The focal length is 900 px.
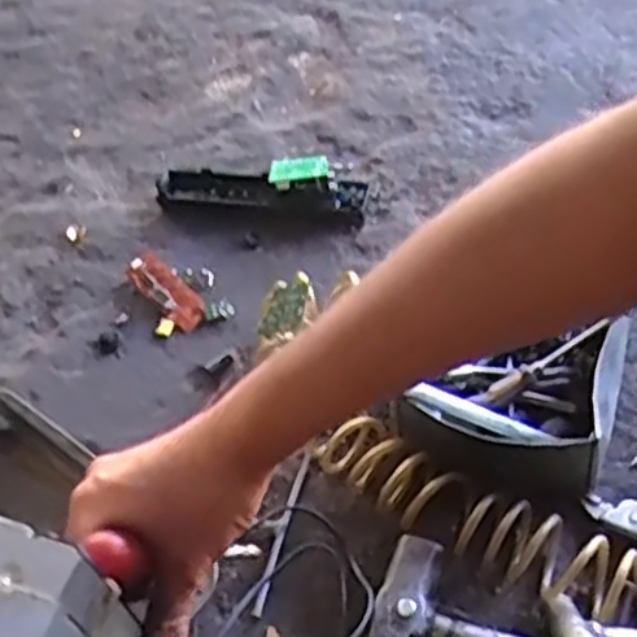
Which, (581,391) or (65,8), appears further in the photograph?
(65,8)

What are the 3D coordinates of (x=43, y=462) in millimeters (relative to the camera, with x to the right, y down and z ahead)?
(-275, 145, 924)

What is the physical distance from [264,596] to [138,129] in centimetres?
70.3

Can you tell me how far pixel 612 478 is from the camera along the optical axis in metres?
0.84

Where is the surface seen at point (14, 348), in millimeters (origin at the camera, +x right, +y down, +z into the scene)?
(-341, 35, 1046)

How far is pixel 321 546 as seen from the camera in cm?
81.9

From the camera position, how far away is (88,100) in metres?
1.29

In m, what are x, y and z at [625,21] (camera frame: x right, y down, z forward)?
(0.435, -0.420, 1.261)

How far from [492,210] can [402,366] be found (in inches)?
3.86

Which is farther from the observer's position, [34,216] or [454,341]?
[34,216]

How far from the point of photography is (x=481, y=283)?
408 mm

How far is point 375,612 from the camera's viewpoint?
2.458 ft

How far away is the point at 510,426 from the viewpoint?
811 mm

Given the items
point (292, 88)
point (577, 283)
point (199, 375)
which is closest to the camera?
point (577, 283)

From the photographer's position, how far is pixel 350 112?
121.9 centimetres

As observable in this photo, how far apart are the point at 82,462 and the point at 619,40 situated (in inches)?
35.27

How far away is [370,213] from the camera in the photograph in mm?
1092

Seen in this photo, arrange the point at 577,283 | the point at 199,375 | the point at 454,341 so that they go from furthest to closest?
the point at 199,375 → the point at 454,341 → the point at 577,283

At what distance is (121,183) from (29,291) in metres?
0.19

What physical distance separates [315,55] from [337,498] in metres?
0.70

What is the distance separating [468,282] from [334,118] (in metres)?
0.85

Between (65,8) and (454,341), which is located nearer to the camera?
(454,341)

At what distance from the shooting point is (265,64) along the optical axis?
4.285 ft
